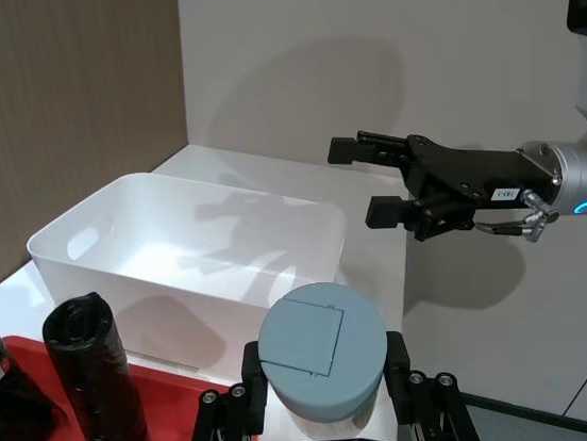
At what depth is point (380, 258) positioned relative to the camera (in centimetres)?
61.5

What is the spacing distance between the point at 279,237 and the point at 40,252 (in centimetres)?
26.6

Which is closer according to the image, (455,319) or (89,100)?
(89,100)

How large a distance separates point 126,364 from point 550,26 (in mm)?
777

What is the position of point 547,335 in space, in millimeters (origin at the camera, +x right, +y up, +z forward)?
(601, -271, 970)

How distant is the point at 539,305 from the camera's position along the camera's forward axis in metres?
0.938

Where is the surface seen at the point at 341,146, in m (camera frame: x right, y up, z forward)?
(0.035, 0.053, 0.297)

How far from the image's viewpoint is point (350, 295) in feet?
0.549

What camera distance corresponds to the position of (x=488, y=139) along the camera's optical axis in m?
0.770

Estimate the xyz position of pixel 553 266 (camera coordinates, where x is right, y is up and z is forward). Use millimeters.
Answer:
(564, -100, 886)

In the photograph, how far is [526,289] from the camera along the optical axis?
0.927 metres

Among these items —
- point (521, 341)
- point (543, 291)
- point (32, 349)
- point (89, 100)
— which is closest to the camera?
point (32, 349)

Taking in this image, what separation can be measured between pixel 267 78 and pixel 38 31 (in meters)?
0.403

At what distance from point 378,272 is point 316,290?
43.0cm

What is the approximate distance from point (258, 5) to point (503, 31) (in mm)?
431

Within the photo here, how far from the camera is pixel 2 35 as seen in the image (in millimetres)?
475

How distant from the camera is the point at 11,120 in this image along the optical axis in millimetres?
507

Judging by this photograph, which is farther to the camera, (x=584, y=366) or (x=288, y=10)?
(x=584, y=366)

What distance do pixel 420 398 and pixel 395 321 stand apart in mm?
370

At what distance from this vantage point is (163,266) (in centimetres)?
57.1

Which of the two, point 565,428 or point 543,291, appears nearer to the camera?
point 543,291

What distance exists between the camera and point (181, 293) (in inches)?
14.50

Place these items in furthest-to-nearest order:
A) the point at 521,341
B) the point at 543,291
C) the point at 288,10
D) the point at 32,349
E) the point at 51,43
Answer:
1. the point at 521,341
2. the point at 543,291
3. the point at 288,10
4. the point at 51,43
5. the point at 32,349
